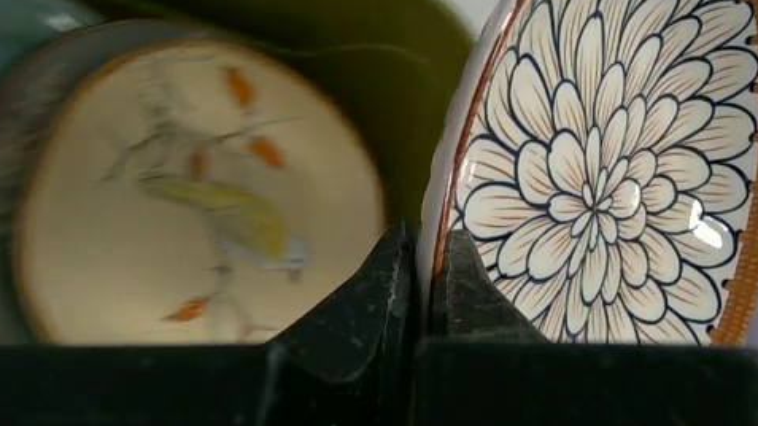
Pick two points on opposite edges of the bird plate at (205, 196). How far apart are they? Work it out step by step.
Real size ≈ 18.9 cm
Edge pixels: (26, 194), (382, 188)
Size in pixels = √((382 − 26)² + (194 − 188)²) = 356 px
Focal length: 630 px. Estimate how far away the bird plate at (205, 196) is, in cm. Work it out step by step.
Distance from the camera = focal length × real size / size in pixels = 630 × 18.9 / 356 = 33.4 cm
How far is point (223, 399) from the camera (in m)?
0.032
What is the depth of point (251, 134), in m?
0.356
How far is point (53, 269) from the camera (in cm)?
26.9
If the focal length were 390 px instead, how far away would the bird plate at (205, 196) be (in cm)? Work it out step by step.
Distance from the camera = focal length × real size / size in pixels = 390 × 18.9 / 356 = 20.7 cm
